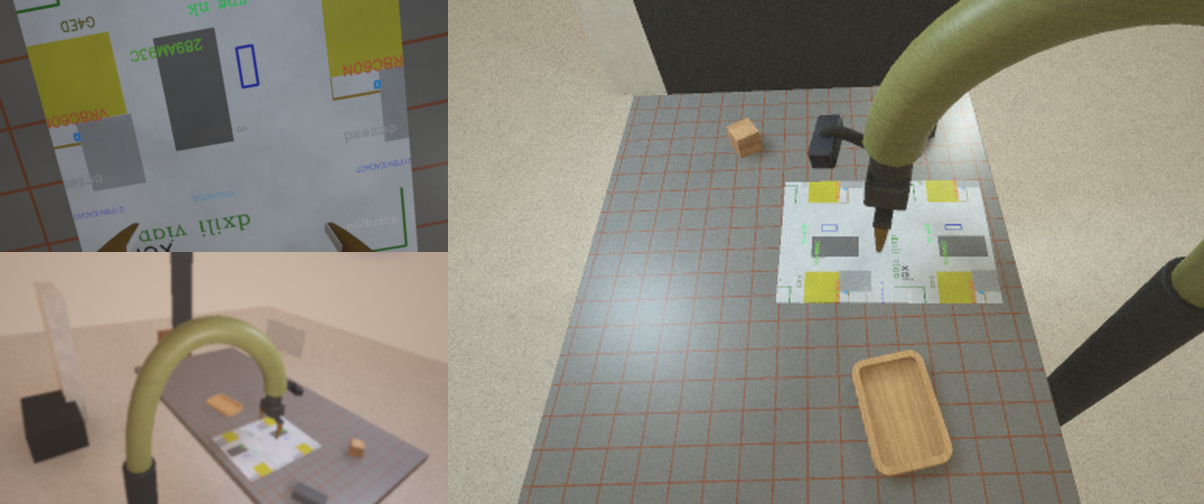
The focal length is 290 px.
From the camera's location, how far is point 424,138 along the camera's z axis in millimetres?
176

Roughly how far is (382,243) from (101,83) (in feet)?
0.650

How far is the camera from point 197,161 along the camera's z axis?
177 millimetres

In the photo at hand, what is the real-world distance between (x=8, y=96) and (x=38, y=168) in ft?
0.148

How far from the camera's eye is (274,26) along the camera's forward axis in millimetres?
165

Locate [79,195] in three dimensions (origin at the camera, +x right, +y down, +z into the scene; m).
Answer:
(-0.089, 0.043, 0.181)

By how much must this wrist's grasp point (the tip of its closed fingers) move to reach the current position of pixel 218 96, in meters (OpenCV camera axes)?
(-0.007, -0.065, 0.030)

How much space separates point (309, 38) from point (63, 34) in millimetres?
139

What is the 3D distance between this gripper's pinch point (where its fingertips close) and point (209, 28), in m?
0.107

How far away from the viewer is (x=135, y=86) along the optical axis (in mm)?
170

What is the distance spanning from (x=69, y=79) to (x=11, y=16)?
0.046 meters

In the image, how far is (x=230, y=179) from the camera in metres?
0.179

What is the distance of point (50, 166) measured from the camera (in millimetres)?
178

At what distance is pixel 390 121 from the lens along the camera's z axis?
0.174 metres

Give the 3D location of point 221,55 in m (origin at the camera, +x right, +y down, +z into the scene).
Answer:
(-0.001, -0.040, 0.167)

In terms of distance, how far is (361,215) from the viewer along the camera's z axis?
0.601ft

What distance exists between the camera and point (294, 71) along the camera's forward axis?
16.9 cm

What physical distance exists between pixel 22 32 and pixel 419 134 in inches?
9.33

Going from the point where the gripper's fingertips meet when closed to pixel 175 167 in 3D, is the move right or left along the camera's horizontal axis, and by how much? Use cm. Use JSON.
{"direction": "left", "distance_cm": 3.4}

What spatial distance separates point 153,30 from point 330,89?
106mm

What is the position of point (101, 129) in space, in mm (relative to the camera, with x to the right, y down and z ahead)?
(-72, 2, 174)
